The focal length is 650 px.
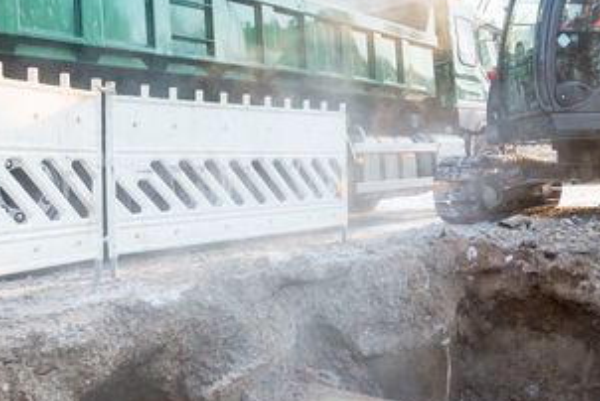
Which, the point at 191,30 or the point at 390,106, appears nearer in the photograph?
the point at 191,30

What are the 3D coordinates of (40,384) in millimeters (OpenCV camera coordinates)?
(-1067, 755, 2747)

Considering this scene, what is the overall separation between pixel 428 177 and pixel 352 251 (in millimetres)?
5270

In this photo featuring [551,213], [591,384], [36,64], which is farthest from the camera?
[551,213]

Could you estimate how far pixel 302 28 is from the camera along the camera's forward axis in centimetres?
781

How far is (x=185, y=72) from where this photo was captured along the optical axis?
21.6ft

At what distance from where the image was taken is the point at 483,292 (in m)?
4.58

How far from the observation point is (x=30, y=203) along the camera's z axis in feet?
11.9

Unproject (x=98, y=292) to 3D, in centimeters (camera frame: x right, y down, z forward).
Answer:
(-106, 48, 348)

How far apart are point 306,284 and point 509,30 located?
468 cm

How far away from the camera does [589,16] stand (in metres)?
6.36

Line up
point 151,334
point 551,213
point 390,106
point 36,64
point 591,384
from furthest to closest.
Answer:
point 390,106
point 551,213
point 36,64
point 591,384
point 151,334

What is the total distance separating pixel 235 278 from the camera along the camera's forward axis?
3896mm

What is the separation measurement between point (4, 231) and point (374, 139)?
233 inches

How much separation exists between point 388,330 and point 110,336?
1916mm

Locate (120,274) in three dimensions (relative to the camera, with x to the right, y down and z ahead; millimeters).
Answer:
(-1123, 461, 4131)

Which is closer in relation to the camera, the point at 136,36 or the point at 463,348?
the point at 463,348

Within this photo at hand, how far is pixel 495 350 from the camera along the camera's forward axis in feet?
15.0

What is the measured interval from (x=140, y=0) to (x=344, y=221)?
286cm

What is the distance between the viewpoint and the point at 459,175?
24.1ft

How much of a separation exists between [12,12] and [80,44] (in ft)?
1.95

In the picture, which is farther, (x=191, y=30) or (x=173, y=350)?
(x=191, y=30)

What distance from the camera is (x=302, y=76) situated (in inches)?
309
